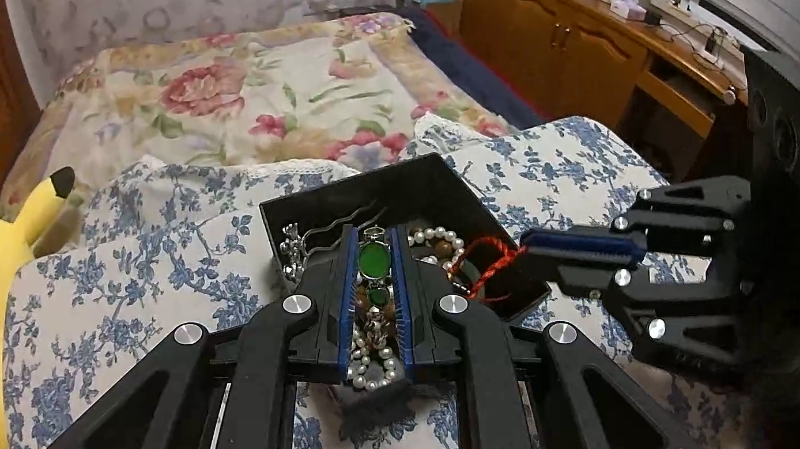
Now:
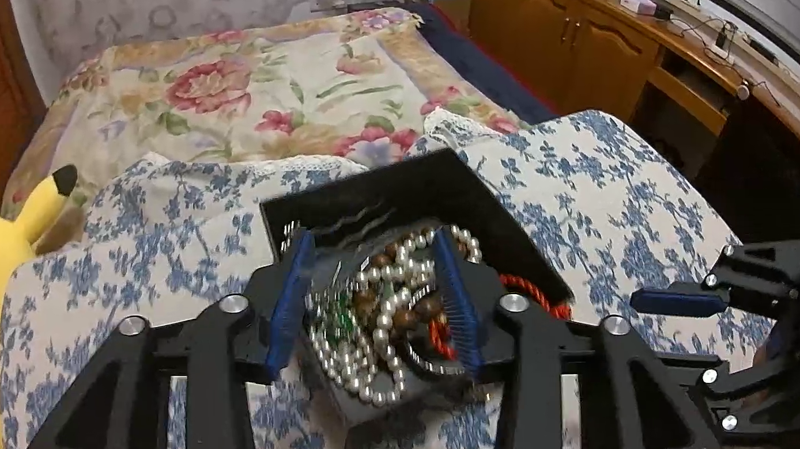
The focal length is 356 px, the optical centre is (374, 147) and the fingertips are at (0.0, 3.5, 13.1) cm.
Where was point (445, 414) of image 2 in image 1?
[433, 402]
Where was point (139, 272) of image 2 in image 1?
[142, 270]
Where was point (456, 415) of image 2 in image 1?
[443, 403]
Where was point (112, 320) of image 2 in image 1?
[117, 317]
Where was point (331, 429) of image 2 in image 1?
[326, 416]
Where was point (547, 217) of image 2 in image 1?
[529, 219]
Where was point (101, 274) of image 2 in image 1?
[105, 273]
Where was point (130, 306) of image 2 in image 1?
[135, 302]
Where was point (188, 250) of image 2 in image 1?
[190, 249]
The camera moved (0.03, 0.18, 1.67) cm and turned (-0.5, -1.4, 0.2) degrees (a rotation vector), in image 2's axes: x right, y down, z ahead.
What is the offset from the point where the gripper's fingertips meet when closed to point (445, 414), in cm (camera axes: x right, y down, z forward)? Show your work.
In image 1: (433, 402)
Lens distortion: too large to triangulate
Depth by eye ≈ 15.1 cm
Right of the camera ≈ 3.9 cm
Down from the camera ≈ 14.6 cm
From the fingertips = (right, down, depth) − fingertips = (3.9, 14.6, 15.1) − (0.0, 3.5, 13.1) = (3.9, 11.1, 2.0) cm
Is that point where the fingertips would close? no
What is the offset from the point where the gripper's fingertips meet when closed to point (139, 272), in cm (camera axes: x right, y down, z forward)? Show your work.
In image 1: (142, 270)
Lens distortion: too large to triangulate
Depth by eye ≈ 20.2 cm
Right of the camera ≈ -16.9 cm
Down from the camera ≈ 8.9 cm
From the fingertips = (right, down, depth) − fingertips = (-16.9, 8.9, 20.2) − (0.0, 3.5, 13.1) = (-16.9, 5.4, 7.1) cm
Is that point where the fingertips would close? no
